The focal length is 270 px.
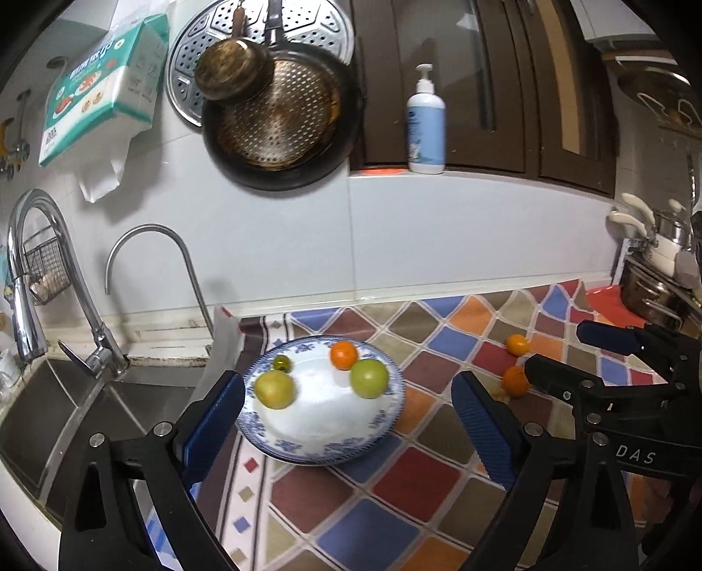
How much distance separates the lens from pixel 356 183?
0.366 meters

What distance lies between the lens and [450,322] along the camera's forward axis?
1.447ft

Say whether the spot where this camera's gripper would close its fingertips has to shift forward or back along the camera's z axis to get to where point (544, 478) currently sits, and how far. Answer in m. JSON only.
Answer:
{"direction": "back", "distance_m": 0.086}

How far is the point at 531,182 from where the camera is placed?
15.31 inches

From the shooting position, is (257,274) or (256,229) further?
(257,274)

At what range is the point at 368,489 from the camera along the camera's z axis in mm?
213

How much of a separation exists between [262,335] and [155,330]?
0.806ft

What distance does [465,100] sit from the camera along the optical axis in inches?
14.36

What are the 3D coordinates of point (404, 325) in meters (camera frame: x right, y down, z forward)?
(0.094, 0.044, 0.438)

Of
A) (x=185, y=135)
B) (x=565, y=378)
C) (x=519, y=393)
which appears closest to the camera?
(x=565, y=378)

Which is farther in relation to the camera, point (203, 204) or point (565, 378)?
point (203, 204)

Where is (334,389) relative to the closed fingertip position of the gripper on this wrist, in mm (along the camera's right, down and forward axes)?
(-18, 83, 205)

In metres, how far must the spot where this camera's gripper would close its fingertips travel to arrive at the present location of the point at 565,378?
0.112

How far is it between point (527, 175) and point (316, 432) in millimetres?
593

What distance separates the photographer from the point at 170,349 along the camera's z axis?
42.9 centimetres

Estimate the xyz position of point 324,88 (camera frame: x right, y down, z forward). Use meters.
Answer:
(-0.029, -0.258, 0.257)

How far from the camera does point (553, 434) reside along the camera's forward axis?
224 millimetres

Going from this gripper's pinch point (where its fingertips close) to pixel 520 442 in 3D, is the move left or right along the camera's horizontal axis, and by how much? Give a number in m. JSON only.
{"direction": "right", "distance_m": 0.054}

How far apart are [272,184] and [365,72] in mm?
255

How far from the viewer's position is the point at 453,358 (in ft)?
1.219

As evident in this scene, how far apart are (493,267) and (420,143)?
0.257 m

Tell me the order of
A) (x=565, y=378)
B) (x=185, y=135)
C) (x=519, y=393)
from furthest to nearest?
(x=185, y=135) > (x=519, y=393) > (x=565, y=378)

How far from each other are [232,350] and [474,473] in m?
0.372

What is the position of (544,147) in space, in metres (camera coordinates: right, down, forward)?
(0.416, -0.320, 0.391)

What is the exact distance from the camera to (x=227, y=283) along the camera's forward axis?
0.426 m

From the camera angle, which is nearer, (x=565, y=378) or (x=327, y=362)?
(x=565, y=378)

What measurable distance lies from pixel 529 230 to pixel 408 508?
19.13 inches
